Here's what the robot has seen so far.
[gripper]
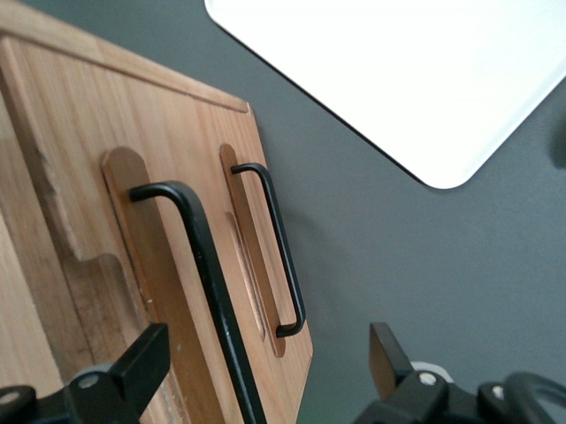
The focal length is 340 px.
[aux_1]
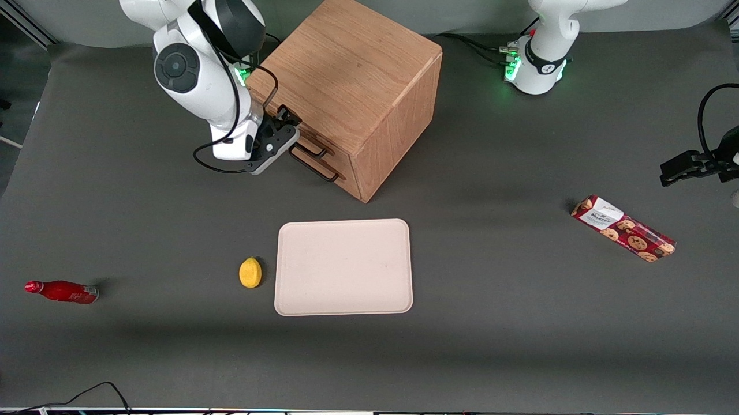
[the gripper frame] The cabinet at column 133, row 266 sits sixteen centimetres from the camera.
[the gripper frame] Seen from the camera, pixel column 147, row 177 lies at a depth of nineteen centimetres.
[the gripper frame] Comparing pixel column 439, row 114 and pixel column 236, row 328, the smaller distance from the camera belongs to pixel column 236, row 328.
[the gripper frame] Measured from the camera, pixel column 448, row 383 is nine centimetres away.
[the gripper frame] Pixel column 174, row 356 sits seventeen centimetres from the camera.
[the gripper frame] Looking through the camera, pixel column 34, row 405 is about nine centimetres away.
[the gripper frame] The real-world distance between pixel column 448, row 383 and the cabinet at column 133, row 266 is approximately fourteen centimetres.
